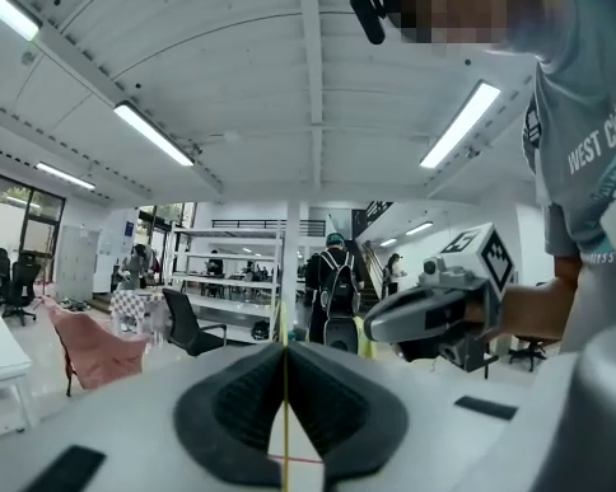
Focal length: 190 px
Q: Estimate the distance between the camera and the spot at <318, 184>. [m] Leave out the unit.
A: 3.01
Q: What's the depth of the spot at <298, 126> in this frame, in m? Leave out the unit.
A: 1.89
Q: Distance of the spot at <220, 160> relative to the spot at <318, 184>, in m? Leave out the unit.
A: 1.55
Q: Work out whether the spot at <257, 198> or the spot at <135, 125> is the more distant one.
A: spot at <257, 198>
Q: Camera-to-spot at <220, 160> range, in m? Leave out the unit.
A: 2.54
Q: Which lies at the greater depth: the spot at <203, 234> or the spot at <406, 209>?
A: spot at <406, 209>
